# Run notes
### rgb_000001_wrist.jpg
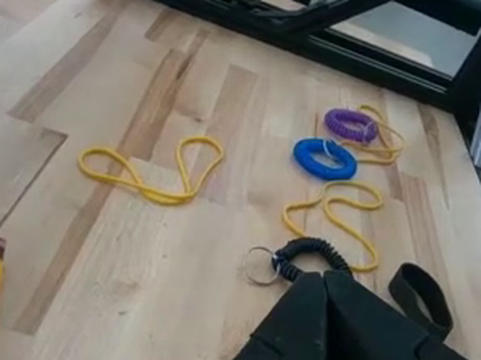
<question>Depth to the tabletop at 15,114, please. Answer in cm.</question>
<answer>36.8 cm</answer>
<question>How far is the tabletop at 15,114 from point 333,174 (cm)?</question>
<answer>24.0 cm</answer>
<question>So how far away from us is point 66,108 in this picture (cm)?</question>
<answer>39.2 cm</answer>
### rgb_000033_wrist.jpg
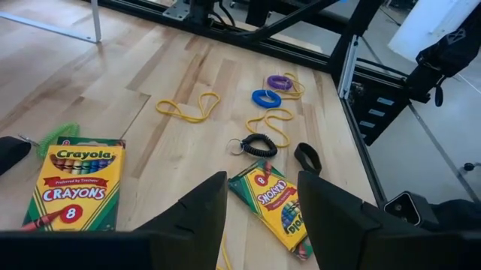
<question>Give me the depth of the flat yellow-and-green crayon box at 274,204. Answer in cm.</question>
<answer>28.5 cm</answer>
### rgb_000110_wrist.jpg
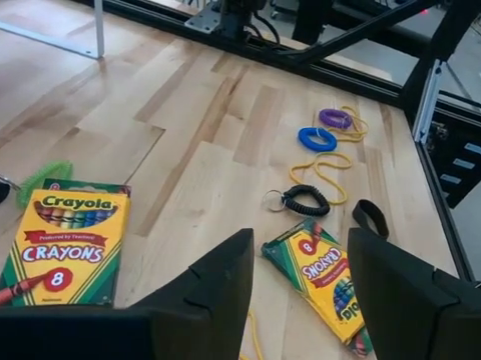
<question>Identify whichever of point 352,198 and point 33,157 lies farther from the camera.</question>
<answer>Point 352,198</answer>
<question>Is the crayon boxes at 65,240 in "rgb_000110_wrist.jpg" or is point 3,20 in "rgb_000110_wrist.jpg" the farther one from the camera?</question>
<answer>Point 3,20 in "rgb_000110_wrist.jpg"</answer>
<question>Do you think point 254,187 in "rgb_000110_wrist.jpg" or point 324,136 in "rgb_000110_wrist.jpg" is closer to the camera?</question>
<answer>Point 254,187 in "rgb_000110_wrist.jpg"</answer>
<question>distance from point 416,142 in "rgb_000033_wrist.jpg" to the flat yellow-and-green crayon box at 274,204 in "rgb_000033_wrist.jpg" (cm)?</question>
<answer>237.9 cm</answer>
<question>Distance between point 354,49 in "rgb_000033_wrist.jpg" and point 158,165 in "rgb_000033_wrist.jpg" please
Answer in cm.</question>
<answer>50.8 cm</answer>
